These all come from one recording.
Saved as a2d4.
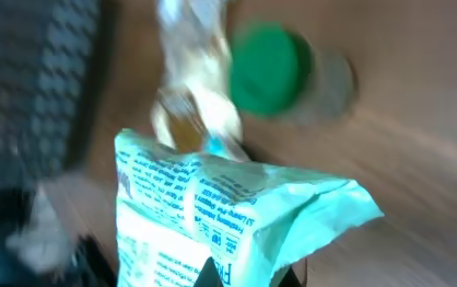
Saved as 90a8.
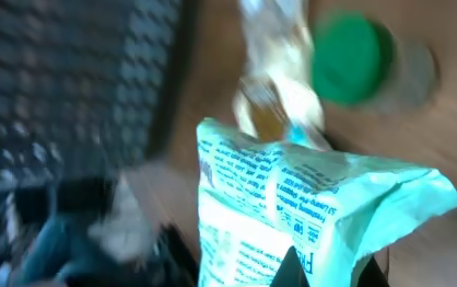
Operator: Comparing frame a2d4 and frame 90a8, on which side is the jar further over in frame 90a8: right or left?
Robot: right
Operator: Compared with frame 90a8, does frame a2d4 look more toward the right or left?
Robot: right
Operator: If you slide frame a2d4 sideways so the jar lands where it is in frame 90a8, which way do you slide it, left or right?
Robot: right
